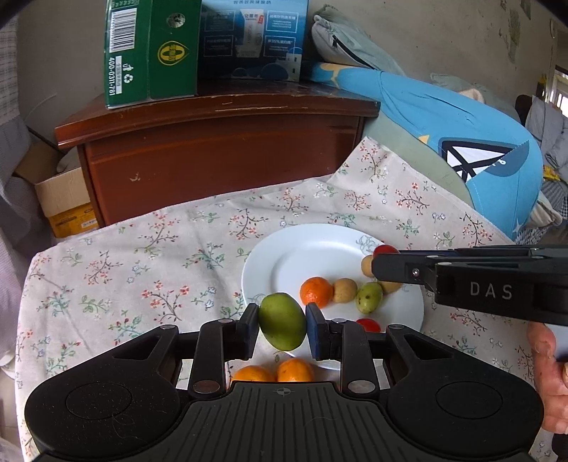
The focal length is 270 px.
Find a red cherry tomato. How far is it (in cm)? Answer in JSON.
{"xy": [375, 324], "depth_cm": 23.5}
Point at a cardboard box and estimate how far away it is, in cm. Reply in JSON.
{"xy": [151, 37], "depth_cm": 19.8}
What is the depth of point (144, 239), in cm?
31.9
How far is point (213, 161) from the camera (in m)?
0.353
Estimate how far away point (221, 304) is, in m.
0.259
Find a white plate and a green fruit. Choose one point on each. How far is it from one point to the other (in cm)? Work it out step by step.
White plate: pixel (294, 254), depth ≈ 32.2 cm
Green fruit: pixel (280, 315), depth ≈ 13.9 cm
Difference in the image plane ≈ 3.0 cm
Depth difference = 32.2 − 13.9 = 18.3 cm
Total distance = √(difference in the image plane² + depth difference²) = √(3.0² + 18.3²) = 18.5 cm
